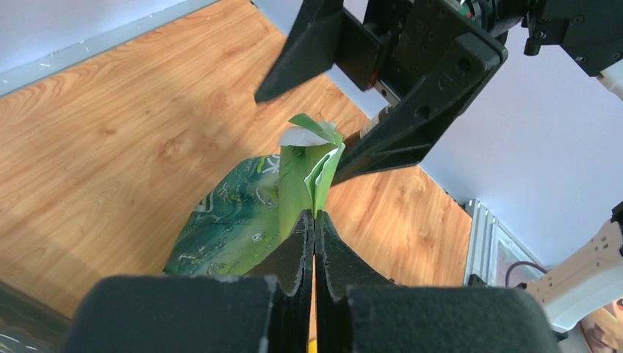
What is the depth value of point (230, 226), in centimetres? Leave out the unit.
28.5
How far off is point (546, 276) from point (405, 226), in centimetres? Leave out the unit.
22.8
Looking at this photo, what's the depth of point (243, 19), in centimetres? Leave out the unit.
59.8
Point (71, 295) vs point (560, 119): is the first one nearer the camera? Write 1 for yes and 0 for no.
1
